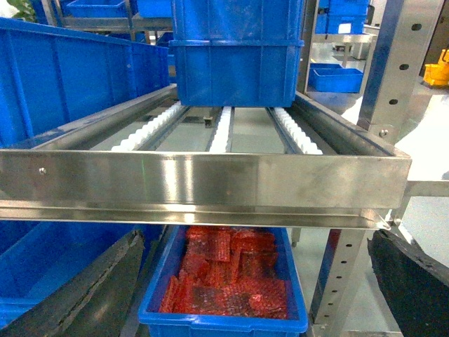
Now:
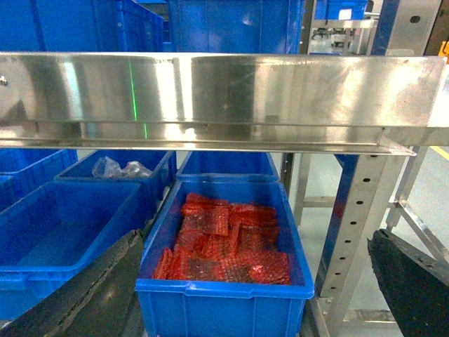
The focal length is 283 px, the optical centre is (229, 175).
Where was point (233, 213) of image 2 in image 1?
[234, 239]
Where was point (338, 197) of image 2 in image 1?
[330, 237]
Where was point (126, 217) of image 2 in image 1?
hidden
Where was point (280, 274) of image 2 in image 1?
[278, 304]
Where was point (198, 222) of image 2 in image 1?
[202, 247]
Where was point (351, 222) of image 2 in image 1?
[341, 261]
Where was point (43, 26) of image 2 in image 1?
[64, 93]
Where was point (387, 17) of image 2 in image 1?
[370, 96]
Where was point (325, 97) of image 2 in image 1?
[312, 186]
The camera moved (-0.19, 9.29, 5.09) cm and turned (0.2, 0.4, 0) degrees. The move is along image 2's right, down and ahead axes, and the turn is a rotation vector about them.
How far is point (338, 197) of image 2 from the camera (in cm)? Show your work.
Match in image 1: (330, 237)
Lens distortion: small
Without the rotation = (330, 237) rotated by (-0.2, -0.4, 0) degrees = (328, 238)
Disparity in y = 238 − 197 = 41 px
Pixels from centre = 238 − 175 = 63 px
Depth = (focal length × move down − pixels from centre × move ahead) / disparity = (283 × 9.29 − 63 × 5.09) / 41 = (2629.07 − 320.67) / 41 = 2308.4 / 41 = 56.3 cm
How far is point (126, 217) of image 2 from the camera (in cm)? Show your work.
Match in image 1: hidden, so can't triangulate
Estimated depth ≈ 80.9 cm
